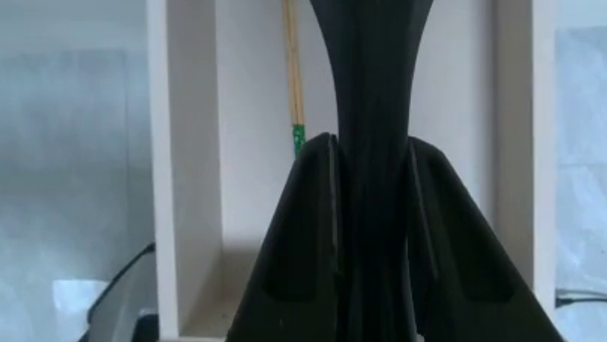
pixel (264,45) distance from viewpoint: 56.5 cm
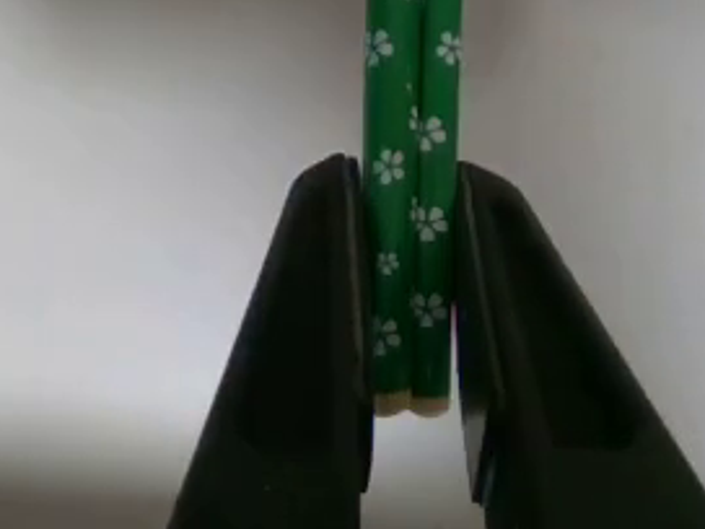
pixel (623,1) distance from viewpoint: 16.6 cm
